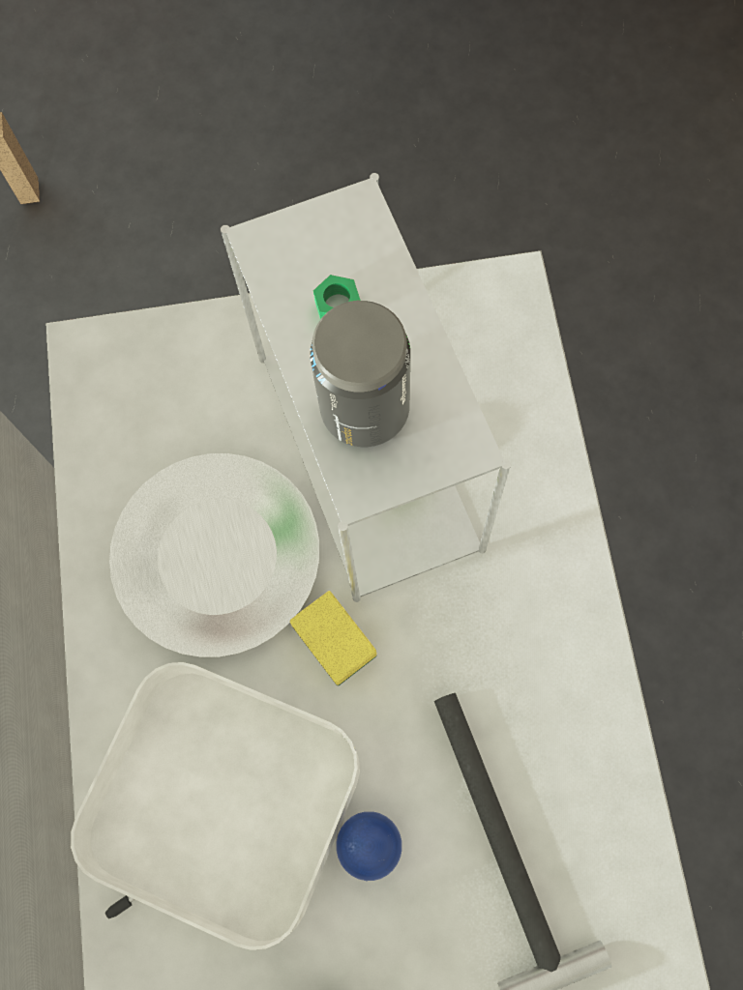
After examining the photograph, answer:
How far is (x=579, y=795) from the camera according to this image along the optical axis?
109.9 centimetres

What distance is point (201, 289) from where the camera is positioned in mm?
2128

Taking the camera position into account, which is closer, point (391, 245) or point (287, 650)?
point (391, 245)

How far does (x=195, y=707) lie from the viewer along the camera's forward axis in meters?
1.135

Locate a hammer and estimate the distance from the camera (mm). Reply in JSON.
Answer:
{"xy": [515, 870], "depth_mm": 1054}

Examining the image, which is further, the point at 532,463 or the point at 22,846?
the point at 22,846

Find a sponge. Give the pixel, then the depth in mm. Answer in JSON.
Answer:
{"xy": [333, 638], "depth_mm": 1126}

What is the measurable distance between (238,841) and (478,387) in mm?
577

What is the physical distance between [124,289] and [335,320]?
142.9 cm

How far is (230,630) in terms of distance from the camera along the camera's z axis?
45.33 inches

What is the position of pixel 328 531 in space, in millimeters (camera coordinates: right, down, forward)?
(-49, 41, 1196)

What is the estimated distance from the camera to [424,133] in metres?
2.229

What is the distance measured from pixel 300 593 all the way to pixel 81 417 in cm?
34.6

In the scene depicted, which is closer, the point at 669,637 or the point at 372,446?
the point at 372,446

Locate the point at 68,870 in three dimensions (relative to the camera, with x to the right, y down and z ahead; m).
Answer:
(-0.438, 0.543, 1.518)

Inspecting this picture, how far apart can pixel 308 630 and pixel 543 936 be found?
386mm

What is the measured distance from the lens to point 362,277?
973 millimetres

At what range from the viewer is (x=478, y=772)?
1.084 meters

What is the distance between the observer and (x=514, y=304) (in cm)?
127.9
